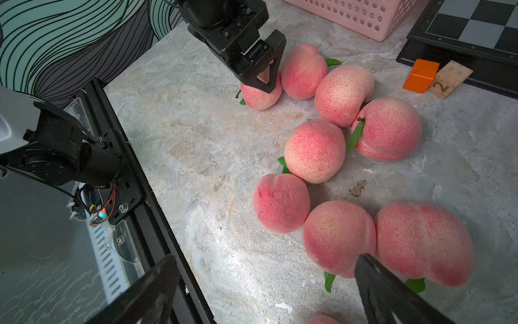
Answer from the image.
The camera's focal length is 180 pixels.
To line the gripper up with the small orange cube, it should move 22.2 cm to the right and 7.2 cm up.
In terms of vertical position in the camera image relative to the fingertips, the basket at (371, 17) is further up.
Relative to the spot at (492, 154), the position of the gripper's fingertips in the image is lower.
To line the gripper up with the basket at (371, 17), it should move 17.7 cm to the right and 15.2 cm up.
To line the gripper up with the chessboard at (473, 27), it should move 29.1 cm to the right and 13.0 cm up.
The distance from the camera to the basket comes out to 30.5 cm.
